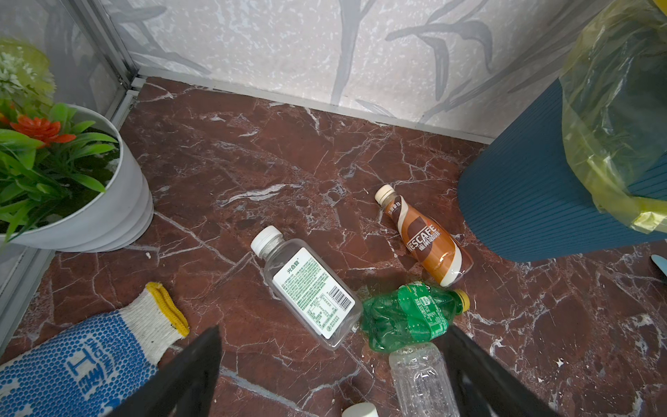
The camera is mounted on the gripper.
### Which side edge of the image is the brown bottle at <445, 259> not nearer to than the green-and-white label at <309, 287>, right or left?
Left

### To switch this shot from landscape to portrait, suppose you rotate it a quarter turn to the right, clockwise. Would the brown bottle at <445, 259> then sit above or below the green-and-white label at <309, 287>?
Below

